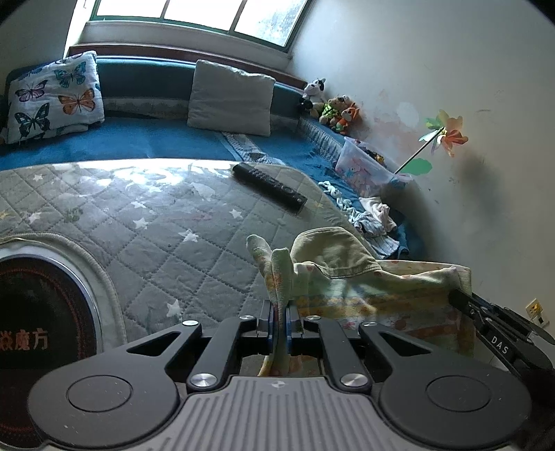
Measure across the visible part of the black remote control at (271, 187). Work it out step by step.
Actual size: about 16.6 cm
Edge pixels: (233, 165), (303, 206)
Size in the image = sqrt((303 - 233)^2 + (206 - 165)^2) = 81 px
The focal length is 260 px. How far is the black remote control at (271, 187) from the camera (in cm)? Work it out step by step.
Depth = focal length * actual size / size in the image = 260 * 16.6 / 81 = 53.3 cm
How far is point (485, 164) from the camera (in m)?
1.017
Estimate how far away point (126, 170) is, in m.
0.389
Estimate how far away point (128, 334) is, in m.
0.211
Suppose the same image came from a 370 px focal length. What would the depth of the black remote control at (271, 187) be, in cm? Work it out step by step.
Depth = focal length * actual size / size in the image = 370 * 16.6 / 81 = 75.8 cm
